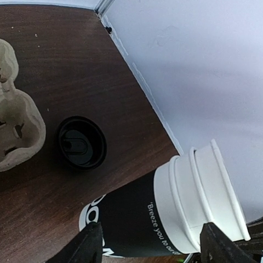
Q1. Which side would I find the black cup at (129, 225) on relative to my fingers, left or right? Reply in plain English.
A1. It's left for the black cup at (129, 225).

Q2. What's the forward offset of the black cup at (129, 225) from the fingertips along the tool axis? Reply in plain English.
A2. 2.6 cm in the pointing direction.

